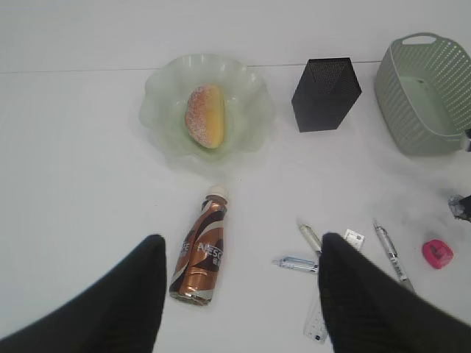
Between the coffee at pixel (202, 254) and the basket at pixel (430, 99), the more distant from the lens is the basket.
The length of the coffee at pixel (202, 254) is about 15.9 cm.
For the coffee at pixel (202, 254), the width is 5.4 cm.
